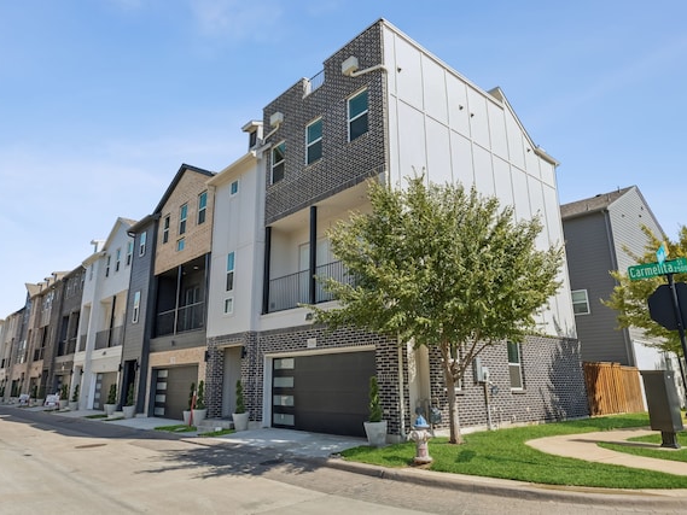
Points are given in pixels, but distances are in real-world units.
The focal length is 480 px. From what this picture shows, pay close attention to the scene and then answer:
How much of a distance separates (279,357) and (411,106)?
362 inches

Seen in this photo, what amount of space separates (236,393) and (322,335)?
5.12 metres

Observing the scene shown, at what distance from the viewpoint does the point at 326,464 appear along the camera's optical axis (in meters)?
10.0

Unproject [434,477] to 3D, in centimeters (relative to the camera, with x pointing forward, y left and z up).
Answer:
(808, -151, -368)

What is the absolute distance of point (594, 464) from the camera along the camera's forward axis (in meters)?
8.46

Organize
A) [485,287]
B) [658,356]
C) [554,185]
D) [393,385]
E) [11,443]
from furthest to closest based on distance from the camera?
[658,356] > [554,185] > [11,443] > [393,385] > [485,287]

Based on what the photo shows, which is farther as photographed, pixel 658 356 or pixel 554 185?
pixel 658 356

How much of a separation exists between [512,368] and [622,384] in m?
8.92

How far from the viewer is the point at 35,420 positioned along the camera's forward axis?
79.0 ft

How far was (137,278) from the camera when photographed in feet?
86.2

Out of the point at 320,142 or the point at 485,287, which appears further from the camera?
the point at 320,142

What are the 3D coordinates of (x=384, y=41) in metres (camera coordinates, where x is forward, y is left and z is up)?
(14.57, -1.24, 6.54)

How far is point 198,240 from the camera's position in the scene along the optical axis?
21.5 m

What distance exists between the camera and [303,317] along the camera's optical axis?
1515 cm

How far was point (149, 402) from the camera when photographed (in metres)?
22.9

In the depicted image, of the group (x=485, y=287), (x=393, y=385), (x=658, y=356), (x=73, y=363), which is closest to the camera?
(x=485, y=287)

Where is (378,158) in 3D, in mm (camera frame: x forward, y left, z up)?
(13587, -985, 2797)

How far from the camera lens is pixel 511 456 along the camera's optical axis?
931cm

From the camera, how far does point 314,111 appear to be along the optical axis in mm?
16716

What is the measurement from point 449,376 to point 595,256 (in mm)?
17400

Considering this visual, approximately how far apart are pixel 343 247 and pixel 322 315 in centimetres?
163

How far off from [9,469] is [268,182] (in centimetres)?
1181

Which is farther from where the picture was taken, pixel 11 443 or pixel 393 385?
pixel 11 443
